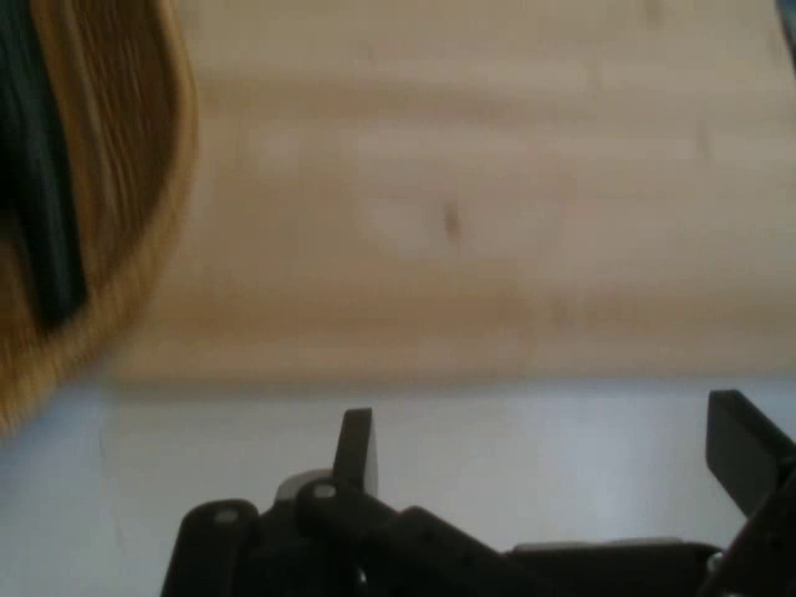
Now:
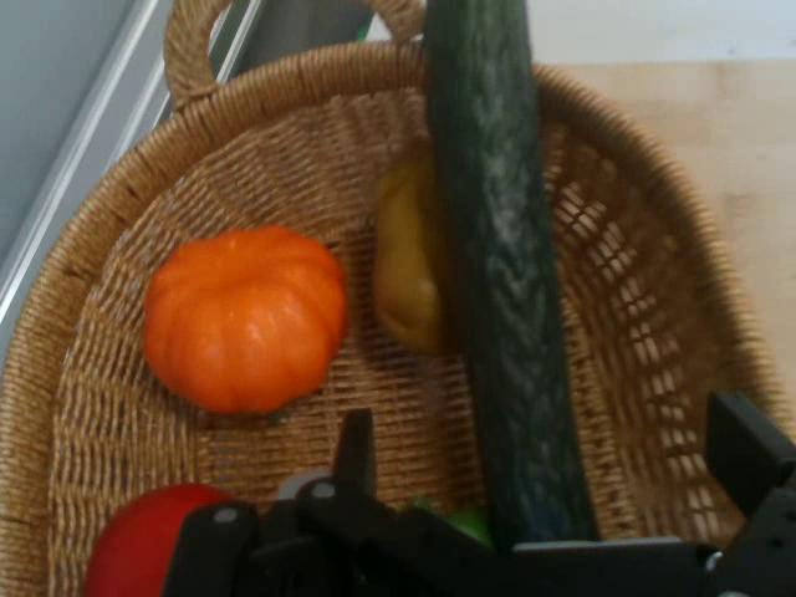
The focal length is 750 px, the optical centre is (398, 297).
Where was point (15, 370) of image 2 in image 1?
out of view
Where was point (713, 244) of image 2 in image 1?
out of view
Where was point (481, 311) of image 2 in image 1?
out of view
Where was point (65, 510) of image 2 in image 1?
out of view
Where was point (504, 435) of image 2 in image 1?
out of view
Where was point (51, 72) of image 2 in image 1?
out of view
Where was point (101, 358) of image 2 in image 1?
out of view
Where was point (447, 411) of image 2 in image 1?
out of view
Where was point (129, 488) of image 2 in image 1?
out of view
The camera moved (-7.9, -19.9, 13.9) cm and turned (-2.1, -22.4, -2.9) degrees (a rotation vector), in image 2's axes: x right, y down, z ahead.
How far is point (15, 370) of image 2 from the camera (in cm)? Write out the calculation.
In image 1: out of view, so can't triangulate
Estimated depth ≈ 28.4 cm
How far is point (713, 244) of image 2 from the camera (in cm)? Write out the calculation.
In image 1: out of view, so can't triangulate
Estimated depth ≈ 24.7 cm
